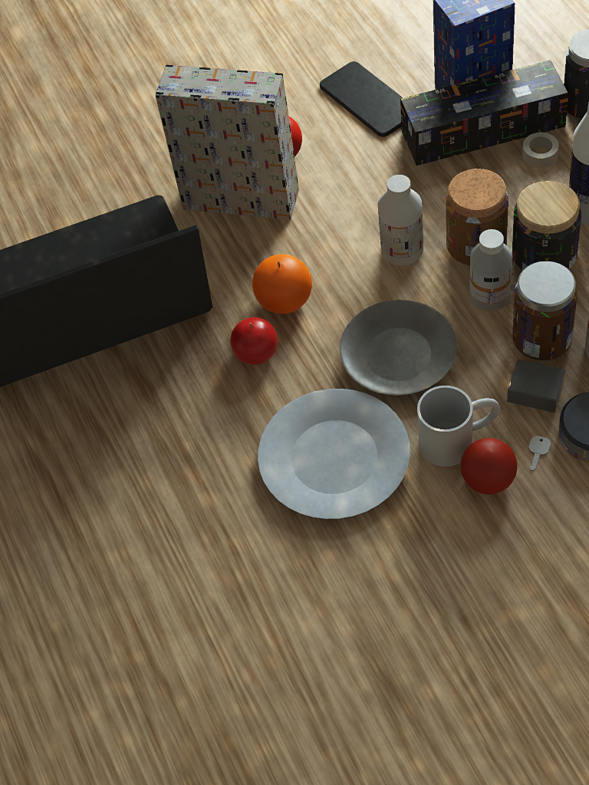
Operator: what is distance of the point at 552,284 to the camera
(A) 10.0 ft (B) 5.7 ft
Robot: (B) 5.7 ft
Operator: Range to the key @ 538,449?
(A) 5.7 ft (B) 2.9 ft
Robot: (A) 5.7 ft
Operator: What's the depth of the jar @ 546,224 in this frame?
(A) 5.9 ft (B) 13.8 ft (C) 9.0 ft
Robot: (A) 5.9 ft
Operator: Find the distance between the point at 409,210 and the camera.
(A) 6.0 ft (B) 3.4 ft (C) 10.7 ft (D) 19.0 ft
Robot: (A) 6.0 ft
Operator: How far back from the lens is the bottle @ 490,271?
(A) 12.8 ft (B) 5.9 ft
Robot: (B) 5.9 ft
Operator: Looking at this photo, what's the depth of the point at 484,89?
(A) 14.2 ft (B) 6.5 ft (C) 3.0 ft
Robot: (B) 6.5 ft
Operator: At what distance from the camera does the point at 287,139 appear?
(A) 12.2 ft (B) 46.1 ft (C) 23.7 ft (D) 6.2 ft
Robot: (D) 6.2 ft
